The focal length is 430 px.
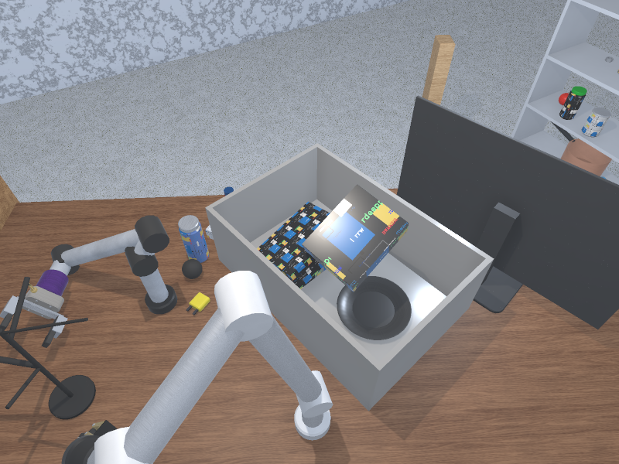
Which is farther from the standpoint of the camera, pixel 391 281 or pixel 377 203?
pixel 391 281

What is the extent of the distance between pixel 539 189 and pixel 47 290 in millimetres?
1202

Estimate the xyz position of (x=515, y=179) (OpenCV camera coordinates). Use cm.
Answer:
(46.7, -12.0, 98.0)

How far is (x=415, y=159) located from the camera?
1162 millimetres

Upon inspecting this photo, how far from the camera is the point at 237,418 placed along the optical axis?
0.986 m

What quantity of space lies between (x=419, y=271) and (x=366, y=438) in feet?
1.568

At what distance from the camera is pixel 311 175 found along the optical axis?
4.435 ft

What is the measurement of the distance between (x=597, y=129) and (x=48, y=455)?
2265 mm

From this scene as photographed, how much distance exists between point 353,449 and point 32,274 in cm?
101.4

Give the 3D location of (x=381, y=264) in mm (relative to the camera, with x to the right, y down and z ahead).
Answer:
(210, 94, 1271)

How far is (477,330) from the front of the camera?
1129mm

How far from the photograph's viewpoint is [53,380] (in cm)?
93.4

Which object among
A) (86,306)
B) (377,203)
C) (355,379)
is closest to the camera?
(355,379)

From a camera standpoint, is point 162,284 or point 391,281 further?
point 391,281

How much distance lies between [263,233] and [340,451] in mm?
660

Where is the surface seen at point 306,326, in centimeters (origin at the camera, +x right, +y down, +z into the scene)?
(-0.8, 22.3, 101.7)

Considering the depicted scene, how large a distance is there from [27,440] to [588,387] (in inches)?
50.85

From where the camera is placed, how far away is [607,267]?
94.0 cm

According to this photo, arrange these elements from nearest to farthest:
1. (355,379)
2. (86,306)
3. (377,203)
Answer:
1. (355,379)
2. (377,203)
3. (86,306)

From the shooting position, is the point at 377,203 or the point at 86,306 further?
the point at 86,306

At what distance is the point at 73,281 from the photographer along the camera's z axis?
124.0 centimetres

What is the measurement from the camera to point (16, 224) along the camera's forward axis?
4.557ft

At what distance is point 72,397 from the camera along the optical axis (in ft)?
3.305
